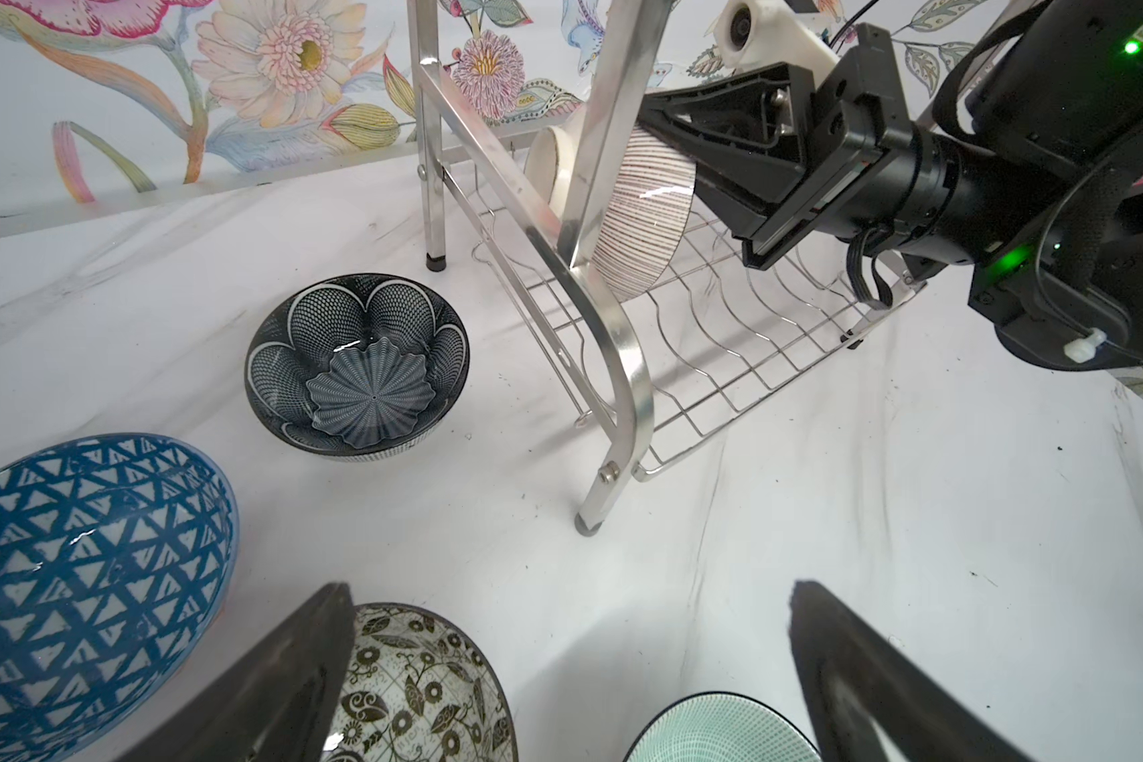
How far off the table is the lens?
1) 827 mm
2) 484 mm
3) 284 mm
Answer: 3
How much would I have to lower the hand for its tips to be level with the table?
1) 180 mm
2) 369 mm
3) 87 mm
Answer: 1
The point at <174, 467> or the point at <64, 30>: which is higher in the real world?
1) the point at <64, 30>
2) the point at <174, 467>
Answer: 1
